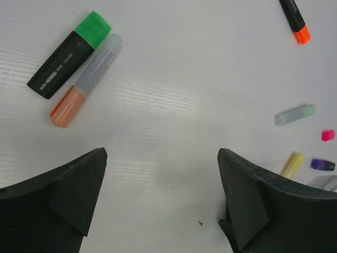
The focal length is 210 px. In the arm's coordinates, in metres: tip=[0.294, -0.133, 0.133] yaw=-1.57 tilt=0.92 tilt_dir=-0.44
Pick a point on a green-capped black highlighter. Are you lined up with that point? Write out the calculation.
Green-capped black highlighter: at (93, 29)
Going straight down, the gripper lands at: (117, 135)
Gap right in the image ≈ -0.028 m
Gap up in the image ≈ 0.115 m
Image right, in the arm's axes = (cos(yaw), sin(yaw)) = (cos(-1.57), sin(-1.57)) = (0.001, -1.000)
Image up, in the arm's axes = (-sin(yaw), cos(yaw)) = (1.000, 0.001)
Move = gap right * image right + gap up * image up = -0.028 * (0.001, -1.000) + 0.115 * (1.000, 0.001) = (0.115, 0.028) m
Goal = tip + move = (0.294, -0.133) + (0.115, 0.028) = (0.409, -0.105) m
Length of the move = sqrt(0.115^2 + 0.028^2) = 0.118 m
Lined up (within 0.02 m)? 0.118 >= 0.02, so no
